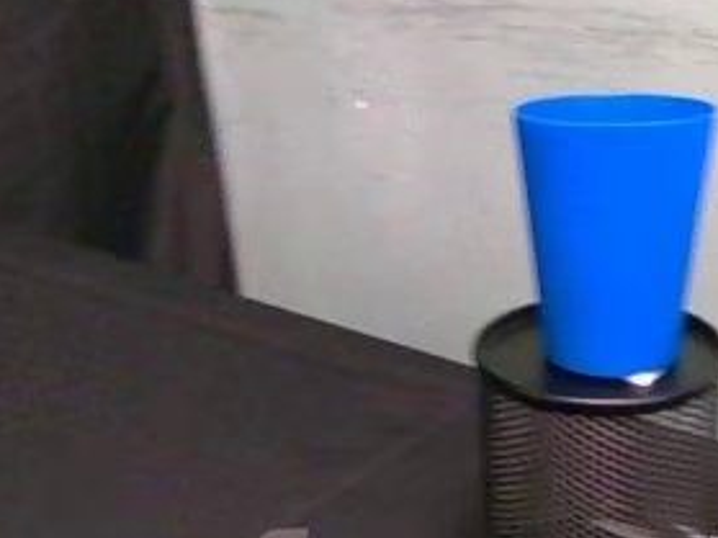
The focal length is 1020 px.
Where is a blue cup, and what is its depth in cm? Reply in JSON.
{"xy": [613, 166], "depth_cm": 29.1}
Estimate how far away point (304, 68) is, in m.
0.99
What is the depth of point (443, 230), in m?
0.92
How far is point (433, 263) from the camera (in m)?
0.94
